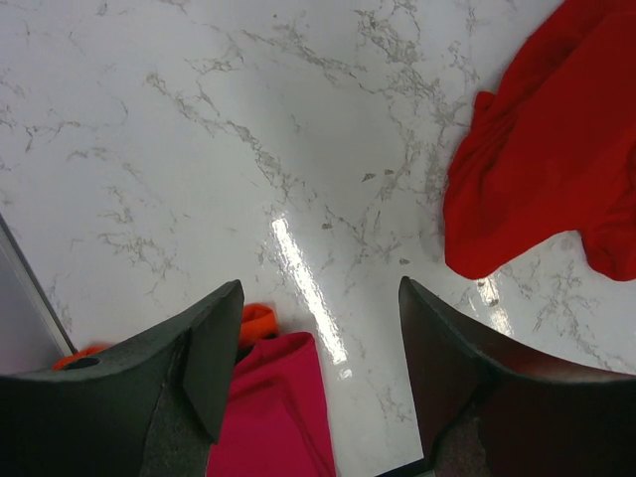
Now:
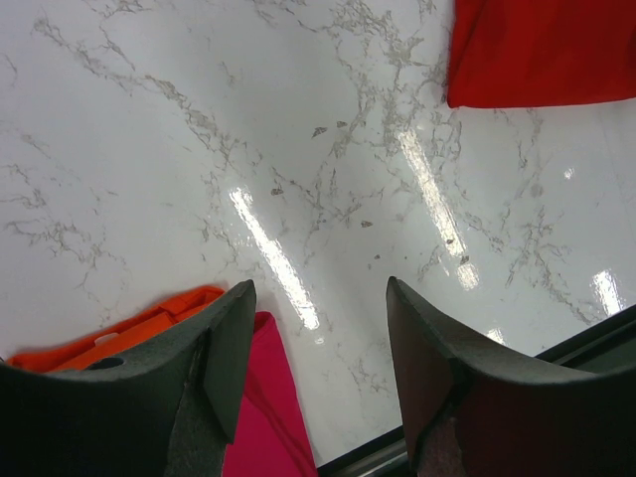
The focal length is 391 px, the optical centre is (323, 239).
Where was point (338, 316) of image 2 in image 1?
[371, 344]
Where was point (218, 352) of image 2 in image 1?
on the gripper
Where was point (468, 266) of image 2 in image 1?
[497, 309]
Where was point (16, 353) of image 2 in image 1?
[89, 346]
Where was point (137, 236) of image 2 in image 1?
[203, 254]
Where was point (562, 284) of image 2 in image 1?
[590, 336]
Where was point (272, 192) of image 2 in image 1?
[323, 226]
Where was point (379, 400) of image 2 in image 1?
[403, 430]
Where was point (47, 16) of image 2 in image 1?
[157, 72]
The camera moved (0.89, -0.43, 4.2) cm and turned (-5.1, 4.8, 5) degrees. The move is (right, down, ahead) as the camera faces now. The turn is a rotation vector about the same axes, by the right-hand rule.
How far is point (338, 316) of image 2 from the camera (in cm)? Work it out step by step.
Same point in image 1: (371, 344)
Lens distortion: small
Corrected for the turn = (371, 344) rotated by (5.1, -4.8, -5) degrees = (345, 304)
Parallax in y = 304 - 316 = -12 px
Pixels from centre = 304 - 239 = 65 px
Depth = (focal length * move down - pixels from centre * move ahead) / parallax = (391 * (-0.43) - 65 * 4.2) / (-12) = (-168.13 - 273) / (-12) = -441.13 / (-12) = 36.8 cm
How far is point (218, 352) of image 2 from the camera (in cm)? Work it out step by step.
Same point in image 1: it moves with the camera, so can't triangulate
Estimated depth ≈ 9.7 cm
